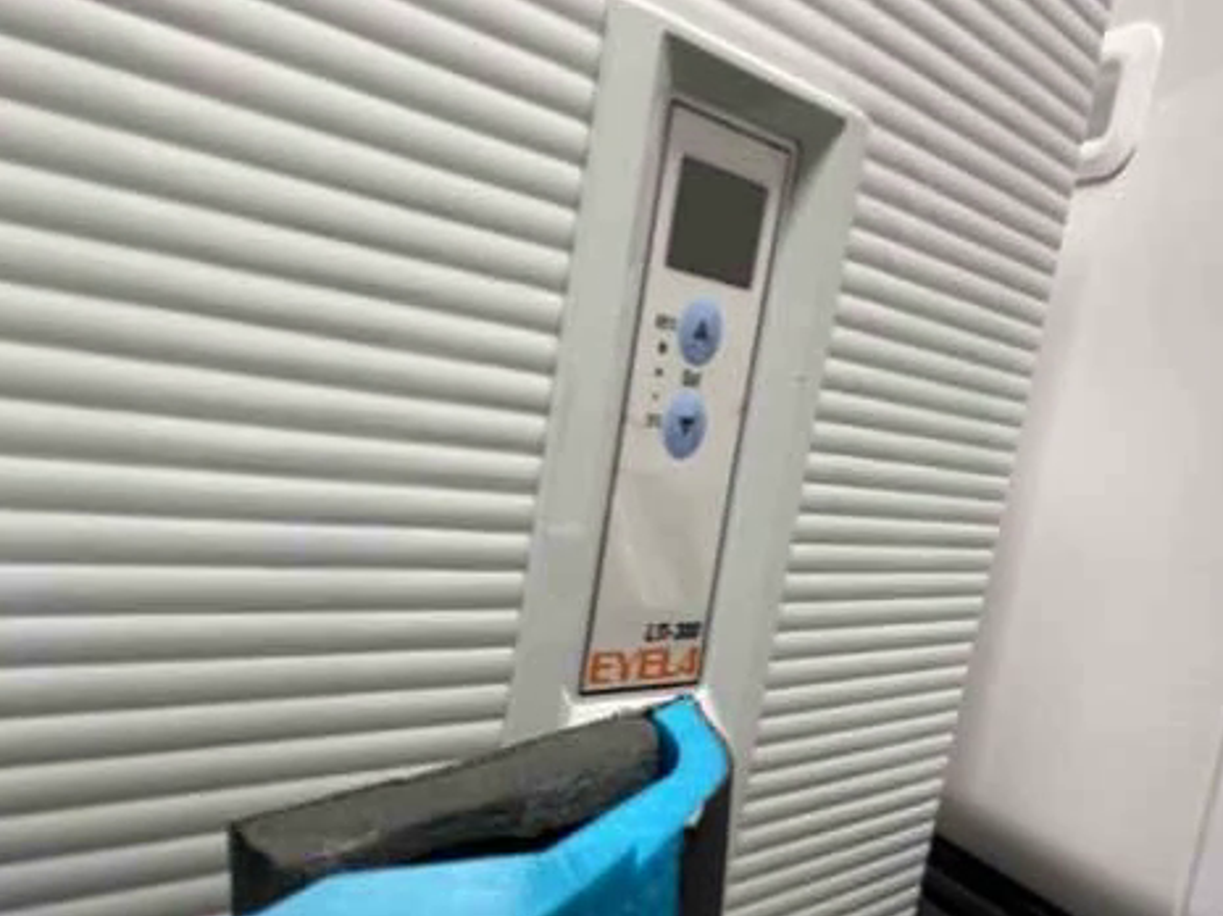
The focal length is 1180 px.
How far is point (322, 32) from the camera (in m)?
0.174
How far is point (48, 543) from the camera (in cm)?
16.5
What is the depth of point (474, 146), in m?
0.195
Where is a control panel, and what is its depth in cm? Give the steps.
Pixel: (695, 404)
Edge pixels: (636, 689), (734, 126)
Size in pixels = √((734 − 636)² + (689 − 126)²) = 571 px
Real size ≈ 11.5 cm
Depth = focal length × real size ÷ size in pixels = 1180 × 11.5 ÷ 571 = 23.8 cm
